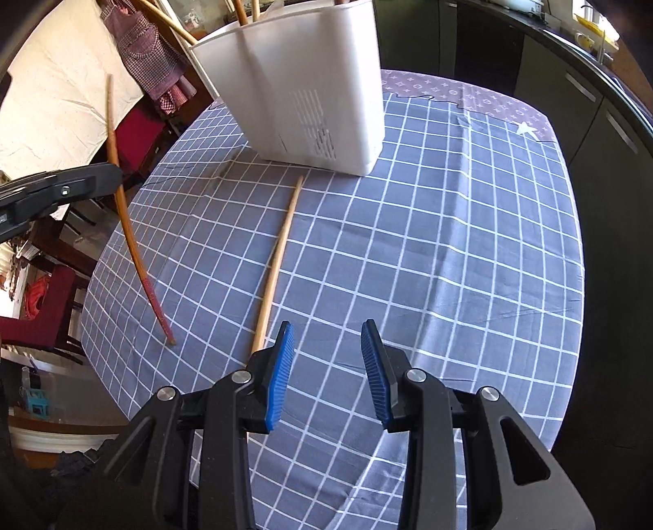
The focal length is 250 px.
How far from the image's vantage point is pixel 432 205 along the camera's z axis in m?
0.195

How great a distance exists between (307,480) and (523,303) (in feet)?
0.689

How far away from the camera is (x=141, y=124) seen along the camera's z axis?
89.5cm

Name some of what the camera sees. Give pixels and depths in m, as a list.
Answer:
- blue checked cloth (449,253): 0.177 m

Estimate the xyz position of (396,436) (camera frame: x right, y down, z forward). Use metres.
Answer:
(0.049, 0.113, 0.138)

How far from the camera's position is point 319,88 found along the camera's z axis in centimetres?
13.9

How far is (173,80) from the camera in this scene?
78.6cm

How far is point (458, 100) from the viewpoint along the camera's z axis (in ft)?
0.798

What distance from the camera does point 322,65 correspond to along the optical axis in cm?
11.9

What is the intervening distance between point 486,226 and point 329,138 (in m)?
0.150

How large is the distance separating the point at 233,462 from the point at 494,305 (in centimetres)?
18.5

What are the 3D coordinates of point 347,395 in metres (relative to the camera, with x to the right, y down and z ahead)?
(0.016, 0.086, 0.157)

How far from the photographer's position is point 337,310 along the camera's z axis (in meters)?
0.181

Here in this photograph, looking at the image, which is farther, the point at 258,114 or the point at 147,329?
the point at 147,329

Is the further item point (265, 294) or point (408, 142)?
point (408, 142)

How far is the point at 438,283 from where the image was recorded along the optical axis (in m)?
0.171

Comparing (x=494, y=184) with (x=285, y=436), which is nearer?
(x=285, y=436)

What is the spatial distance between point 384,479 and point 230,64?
1.063ft
